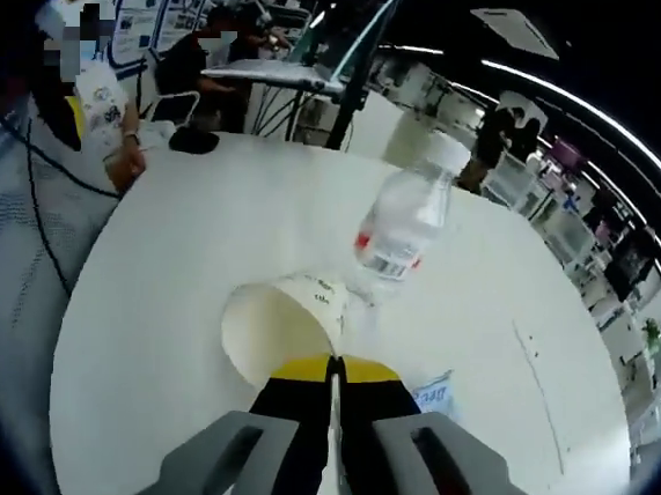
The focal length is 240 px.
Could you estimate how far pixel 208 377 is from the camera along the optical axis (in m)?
0.149

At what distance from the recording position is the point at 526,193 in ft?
6.525

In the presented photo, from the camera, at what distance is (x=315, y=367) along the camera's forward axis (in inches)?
3.67

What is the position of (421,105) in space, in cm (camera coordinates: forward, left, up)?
(449.4, -201.3, 315.0)

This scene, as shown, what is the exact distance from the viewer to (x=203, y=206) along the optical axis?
0.897 ft

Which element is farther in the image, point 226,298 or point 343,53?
point 343,53

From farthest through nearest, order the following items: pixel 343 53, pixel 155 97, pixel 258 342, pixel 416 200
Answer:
pixel 155 97 > pixel 343 53 > pixel 416 200 > pixel 258 342

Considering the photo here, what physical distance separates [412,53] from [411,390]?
581.8 centimetres

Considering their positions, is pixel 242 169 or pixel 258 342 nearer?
pixel 258 342

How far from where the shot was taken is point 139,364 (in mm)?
131

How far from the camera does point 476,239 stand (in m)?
0.443

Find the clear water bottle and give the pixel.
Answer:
[397, 230]

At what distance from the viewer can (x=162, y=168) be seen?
0.301m

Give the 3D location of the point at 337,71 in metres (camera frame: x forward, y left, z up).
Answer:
(0.351, -0.011, 0.313)

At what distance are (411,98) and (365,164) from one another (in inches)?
209.56

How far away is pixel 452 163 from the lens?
0.138 m

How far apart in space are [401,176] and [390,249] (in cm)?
5.4

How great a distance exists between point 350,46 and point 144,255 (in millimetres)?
444
